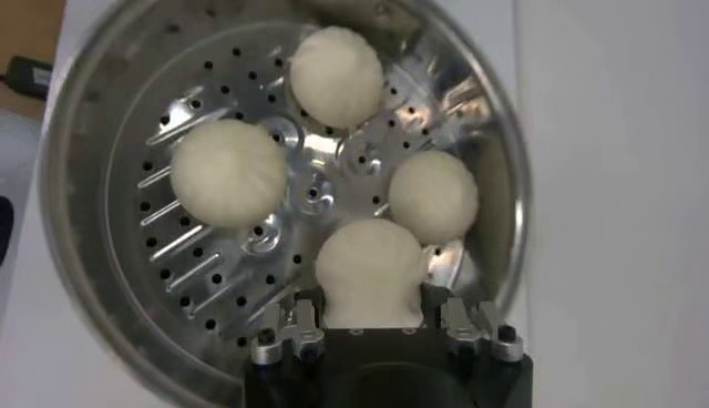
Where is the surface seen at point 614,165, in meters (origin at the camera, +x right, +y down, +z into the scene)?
(0.316, -0.053, 0.451)

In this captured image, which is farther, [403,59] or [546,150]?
[546,150]

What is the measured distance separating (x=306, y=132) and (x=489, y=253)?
16.8cm

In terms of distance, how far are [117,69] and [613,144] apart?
0.52m

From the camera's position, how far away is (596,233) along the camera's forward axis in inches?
17.55

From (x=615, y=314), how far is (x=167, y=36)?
1.739 feet

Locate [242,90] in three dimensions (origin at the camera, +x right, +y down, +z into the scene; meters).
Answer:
(-0.090, -0.091, 0.282)

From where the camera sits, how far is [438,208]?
27.1 centimetres

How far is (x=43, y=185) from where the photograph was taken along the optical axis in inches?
6.85

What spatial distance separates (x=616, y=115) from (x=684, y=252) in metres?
0.19

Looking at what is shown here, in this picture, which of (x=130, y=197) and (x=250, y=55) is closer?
(x=130, y=197)

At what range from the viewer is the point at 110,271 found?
21.2 cm

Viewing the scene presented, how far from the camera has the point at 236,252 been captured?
264 millimetres

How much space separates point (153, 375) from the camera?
0.597 ft

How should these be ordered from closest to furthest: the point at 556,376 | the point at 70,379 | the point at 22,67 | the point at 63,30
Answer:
the point at 70,379 → the point at 63,30 → the point at 556,376 → the point at 22,67

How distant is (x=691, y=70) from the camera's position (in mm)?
485

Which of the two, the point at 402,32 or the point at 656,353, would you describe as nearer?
the point at 402,32

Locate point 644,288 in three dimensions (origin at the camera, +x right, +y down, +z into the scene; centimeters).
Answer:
(34.7, 9.8, 44.2)

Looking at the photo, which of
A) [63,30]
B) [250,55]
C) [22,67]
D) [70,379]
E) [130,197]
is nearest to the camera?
[130,197]

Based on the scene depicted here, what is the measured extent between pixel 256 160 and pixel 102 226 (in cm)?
10.0

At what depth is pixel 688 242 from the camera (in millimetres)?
459

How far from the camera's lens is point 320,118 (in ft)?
0.94

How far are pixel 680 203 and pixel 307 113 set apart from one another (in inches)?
19.10
